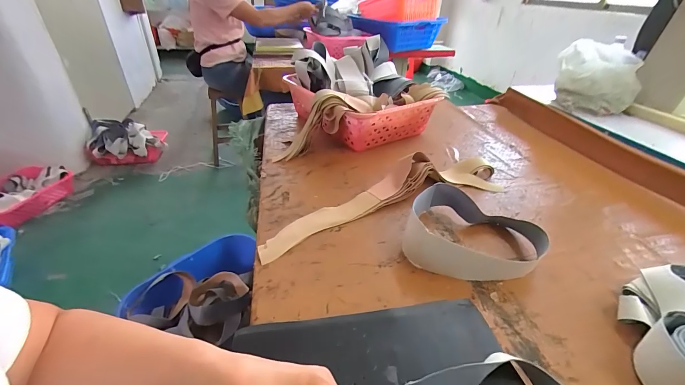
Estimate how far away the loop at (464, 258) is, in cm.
53.4
